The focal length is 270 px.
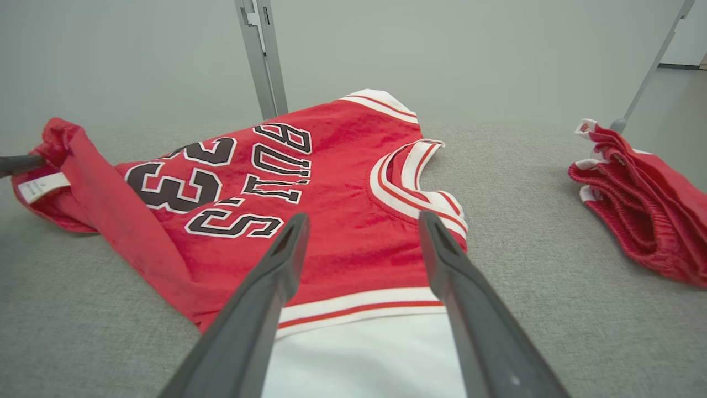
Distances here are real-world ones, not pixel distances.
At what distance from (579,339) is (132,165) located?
0.36 m

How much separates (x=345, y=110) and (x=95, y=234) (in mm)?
264

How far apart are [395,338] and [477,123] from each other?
1.186ft

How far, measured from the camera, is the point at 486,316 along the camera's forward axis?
0.215 feet

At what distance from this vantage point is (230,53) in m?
0.65

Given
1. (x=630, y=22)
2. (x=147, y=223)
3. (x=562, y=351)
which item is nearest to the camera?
(x=562, y=351)

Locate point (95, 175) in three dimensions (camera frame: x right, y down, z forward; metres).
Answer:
(-0.206, -0.017, 0.213)

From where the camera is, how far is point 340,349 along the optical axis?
0.492 feet

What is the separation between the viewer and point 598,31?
2.002 ft

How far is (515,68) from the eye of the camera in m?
0.67

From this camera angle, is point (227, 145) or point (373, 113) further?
point (373, 113)

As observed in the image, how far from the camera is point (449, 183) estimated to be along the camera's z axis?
0.884 feet

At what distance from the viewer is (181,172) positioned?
237 mm

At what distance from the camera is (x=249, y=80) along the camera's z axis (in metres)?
0.69

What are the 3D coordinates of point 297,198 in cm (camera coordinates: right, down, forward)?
(-4.7, 0.1, 24.0)

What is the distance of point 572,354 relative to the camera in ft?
0.50

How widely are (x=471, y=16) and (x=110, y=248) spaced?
2.480ft

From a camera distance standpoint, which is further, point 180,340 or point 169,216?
point 169,216

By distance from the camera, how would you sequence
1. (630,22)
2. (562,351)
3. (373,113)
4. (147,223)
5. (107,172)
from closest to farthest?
1. (562,351)
2. (147,223)
3. (107,172)
4. (373,113)
5. (630,22)

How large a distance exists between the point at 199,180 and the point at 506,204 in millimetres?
277

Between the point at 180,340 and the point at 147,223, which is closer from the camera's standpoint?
the point at 180,340

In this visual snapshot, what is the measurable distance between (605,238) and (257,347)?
0.28m

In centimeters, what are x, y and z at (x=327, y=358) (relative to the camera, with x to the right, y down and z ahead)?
(-1.3, 8.9, 14.9)
